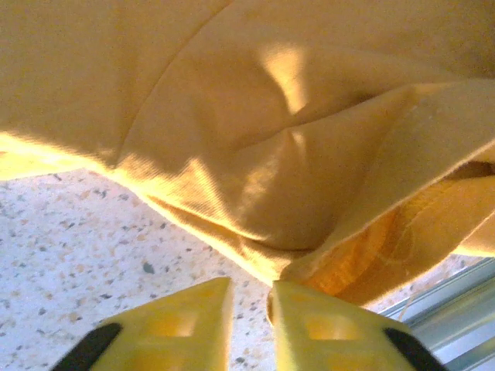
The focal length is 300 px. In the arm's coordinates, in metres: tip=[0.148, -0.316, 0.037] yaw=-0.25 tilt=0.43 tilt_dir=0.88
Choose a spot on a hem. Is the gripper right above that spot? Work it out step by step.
Hem: pixel (267, 267)
Where the gripper would land: (242, 272)
Error right in the picture ~ 0.008 m
Error up in the picture ~ 0.003 m
Picture right, in the arm's axes = (cos(yaw), sin(yaw)) = (cos(-0.25), sin(-0.25)) = (0.969, -0.247)
Picture up, in the arm's axes = (-sin(yaw), cos(yaw)) = (0.247, 0.969)
Move = error right * picture right + error up * picture up = 0.008 * (0.969, -0.247) + 0.003 * (0.247, 0.969) = (0.008, 0.001) m
Goal = tip + move = (0.148, -0.316) + (0.008, 0.001) = (0.156, -0.315) m
Distance to move = sqrt(0.008**2 + 0.001**2) = 0.008 m
Lined up (within 0.02 m)? 0.008 < 0.02, so yes
